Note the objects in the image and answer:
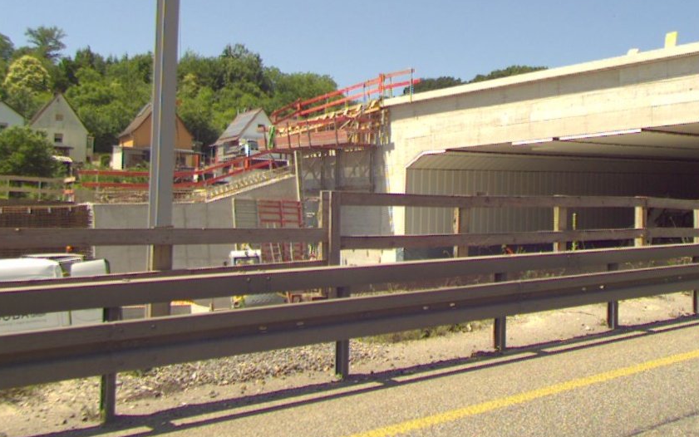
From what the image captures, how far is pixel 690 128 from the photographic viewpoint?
1137 inches

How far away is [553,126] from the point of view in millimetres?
30102

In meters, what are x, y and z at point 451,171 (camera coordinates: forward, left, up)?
(37.82, -4.69, 2.08)

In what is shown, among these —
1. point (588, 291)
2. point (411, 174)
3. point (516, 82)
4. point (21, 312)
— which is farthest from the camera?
point (411, 174)

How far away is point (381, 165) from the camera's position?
122 ft

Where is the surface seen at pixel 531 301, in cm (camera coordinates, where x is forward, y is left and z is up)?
(777, -171, -75)

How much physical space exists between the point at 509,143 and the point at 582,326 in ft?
80.1

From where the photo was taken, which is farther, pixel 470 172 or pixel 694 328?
pixel 470 172

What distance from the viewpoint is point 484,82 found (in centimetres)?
3220

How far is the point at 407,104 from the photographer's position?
118 feet

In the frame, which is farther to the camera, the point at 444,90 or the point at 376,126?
the point at 376,126

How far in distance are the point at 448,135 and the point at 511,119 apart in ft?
11.0

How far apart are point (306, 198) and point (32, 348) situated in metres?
22.5

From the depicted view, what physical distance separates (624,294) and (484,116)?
2439 centimetres

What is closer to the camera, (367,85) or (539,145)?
(539,145)

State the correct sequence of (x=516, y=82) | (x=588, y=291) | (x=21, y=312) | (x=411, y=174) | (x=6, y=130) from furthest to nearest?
(x=6, y=130)
(x=411, y=174)
(x=516, y=82)
(x=588, y=291)
(x=21, y=312)

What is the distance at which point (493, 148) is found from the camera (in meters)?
35.6

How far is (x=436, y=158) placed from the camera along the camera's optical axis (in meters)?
36.3

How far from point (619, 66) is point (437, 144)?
8771 mm

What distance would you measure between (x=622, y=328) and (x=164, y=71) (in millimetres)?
6317

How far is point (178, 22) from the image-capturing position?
10606 mm

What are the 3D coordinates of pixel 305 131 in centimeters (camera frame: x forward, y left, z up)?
(4139, 221, 422)

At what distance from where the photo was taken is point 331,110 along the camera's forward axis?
39.5m
